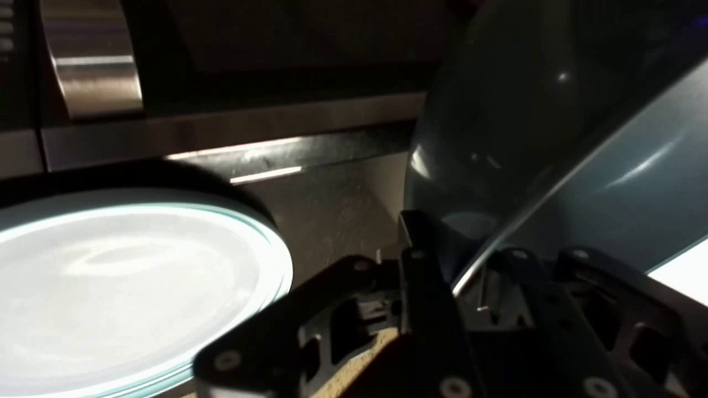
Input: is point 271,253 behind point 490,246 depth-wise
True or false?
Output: True.
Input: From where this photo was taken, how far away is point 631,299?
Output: Approximately 105 millimeters.
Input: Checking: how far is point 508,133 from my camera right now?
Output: Approximately 111 millimeters.
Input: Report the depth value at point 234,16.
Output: Approximately 284 millimeters.
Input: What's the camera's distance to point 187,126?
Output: Approximately 202 millimeters.
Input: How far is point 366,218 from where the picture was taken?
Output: Approximately 315 millimeters.
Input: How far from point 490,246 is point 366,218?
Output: Approximately 201 millimeters.
